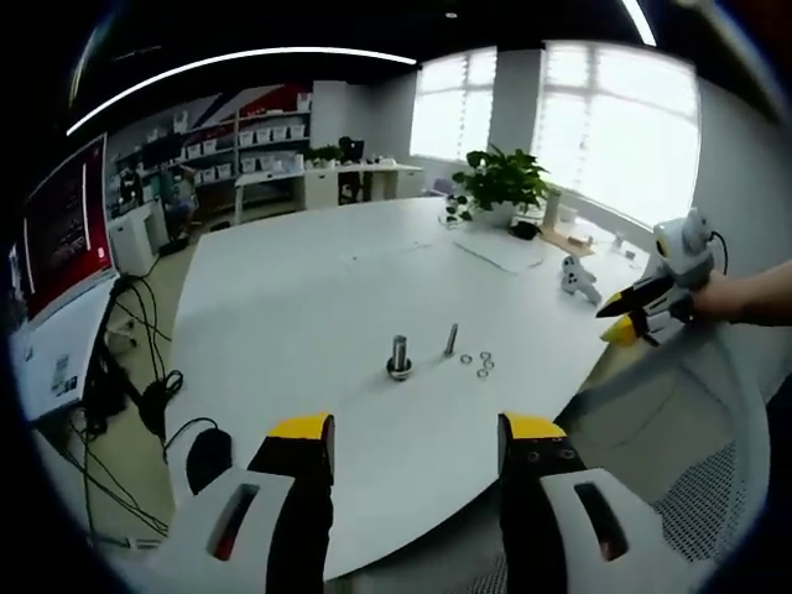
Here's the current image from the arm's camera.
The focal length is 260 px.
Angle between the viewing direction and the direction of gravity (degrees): 57
